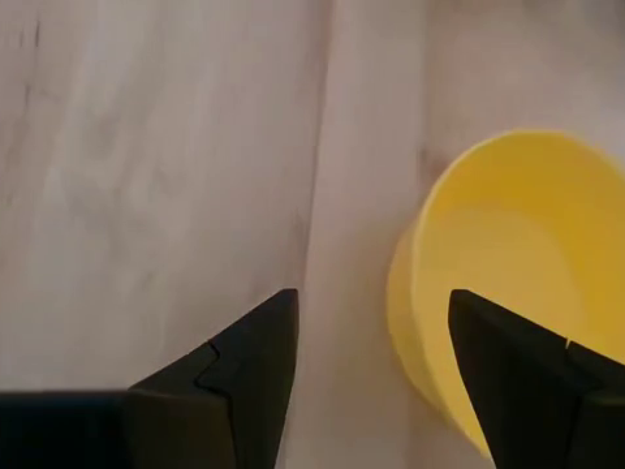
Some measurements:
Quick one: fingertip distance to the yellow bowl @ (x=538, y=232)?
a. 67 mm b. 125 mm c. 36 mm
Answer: b
